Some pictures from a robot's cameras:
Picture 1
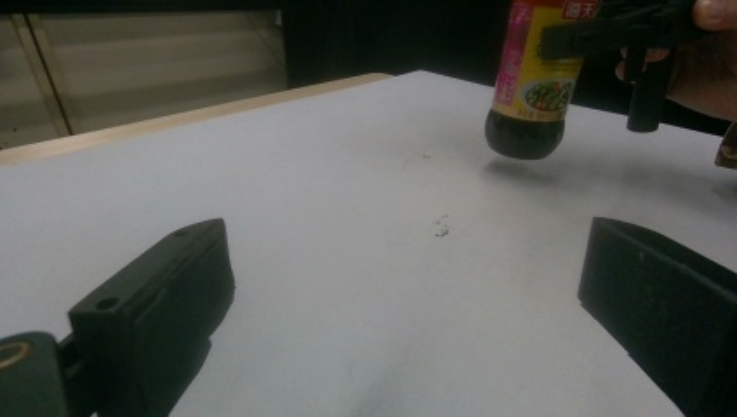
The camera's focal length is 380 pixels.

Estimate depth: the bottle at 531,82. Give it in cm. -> 28.7
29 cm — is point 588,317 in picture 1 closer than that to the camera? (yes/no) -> yes
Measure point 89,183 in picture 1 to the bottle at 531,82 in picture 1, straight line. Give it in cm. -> 35.1
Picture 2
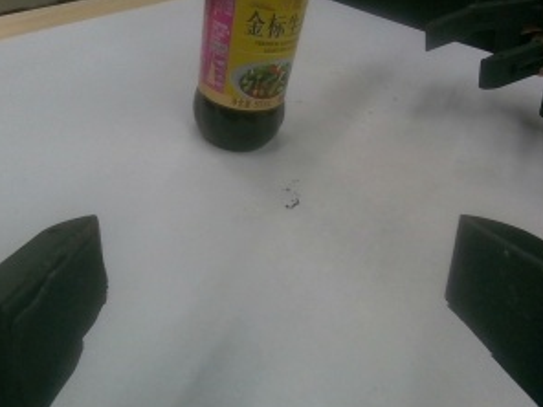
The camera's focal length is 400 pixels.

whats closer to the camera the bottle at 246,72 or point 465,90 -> bottle at 246,72
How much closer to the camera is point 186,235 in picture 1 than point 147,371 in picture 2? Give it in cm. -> 7.8
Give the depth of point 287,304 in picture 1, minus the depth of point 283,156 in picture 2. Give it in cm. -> -9.0
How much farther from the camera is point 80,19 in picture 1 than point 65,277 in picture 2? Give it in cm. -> 109.5
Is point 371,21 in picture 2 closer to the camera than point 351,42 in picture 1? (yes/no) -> yes
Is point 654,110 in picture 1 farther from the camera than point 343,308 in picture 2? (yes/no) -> yes
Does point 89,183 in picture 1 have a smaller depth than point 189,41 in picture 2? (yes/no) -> yes
